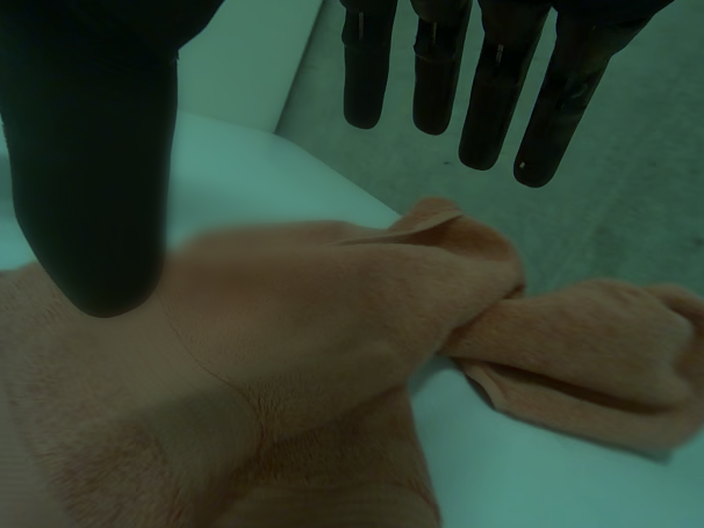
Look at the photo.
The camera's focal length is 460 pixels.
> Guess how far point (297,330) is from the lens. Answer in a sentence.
Point (297,330) sits about 0.224 m away.
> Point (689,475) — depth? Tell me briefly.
About 0.339 m.
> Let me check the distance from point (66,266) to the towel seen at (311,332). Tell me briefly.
Approximately 0.155 m.
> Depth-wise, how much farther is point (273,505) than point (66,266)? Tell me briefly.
By about 0.090 m.
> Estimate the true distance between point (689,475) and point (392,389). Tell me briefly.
Around 0.270 m, point to point.
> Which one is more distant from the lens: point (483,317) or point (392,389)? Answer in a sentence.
Point (483,317) is further away.
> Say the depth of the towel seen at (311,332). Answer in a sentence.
Its depth is about 0.225 m.
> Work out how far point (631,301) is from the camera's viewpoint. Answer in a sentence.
The camera is 0.302 m from point (631,301).
